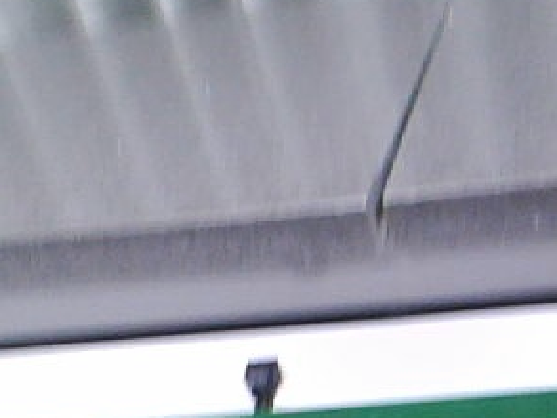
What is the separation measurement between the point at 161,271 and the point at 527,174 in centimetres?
24.3

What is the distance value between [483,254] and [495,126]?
10.1cm

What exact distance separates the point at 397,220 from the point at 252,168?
0.13 metres

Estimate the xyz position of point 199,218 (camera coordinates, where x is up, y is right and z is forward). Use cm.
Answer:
(-0.6, -4.9, 59.9)

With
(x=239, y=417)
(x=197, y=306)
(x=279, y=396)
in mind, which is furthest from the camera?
(x=197, y=306)

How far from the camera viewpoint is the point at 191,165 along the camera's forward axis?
694 millimetres

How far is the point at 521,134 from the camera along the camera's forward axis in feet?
1.99

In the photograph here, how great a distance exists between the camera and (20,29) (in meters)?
1.30

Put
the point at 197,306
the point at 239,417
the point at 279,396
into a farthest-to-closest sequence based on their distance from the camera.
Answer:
the point at 197,306 > the point at 279,396 > the point at 239,417

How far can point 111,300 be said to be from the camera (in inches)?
25.94

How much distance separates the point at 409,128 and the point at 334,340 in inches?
6.33

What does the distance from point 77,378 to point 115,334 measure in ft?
0.15

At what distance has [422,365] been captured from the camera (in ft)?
1.83

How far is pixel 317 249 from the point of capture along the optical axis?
1.922ft

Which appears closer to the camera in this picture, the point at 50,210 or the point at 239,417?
the point at 239,417

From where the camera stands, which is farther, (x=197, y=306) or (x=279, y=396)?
(x=197, y=306)

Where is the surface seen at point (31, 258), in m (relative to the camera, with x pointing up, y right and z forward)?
(-0.034, -0.161, 0.641)

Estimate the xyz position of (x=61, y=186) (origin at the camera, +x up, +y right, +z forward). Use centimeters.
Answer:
(1.5, -15.6, 71.2)

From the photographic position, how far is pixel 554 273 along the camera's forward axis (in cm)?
57.3

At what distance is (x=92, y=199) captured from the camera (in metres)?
0.67

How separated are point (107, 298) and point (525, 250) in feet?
0.94

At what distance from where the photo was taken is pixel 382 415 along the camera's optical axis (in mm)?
408
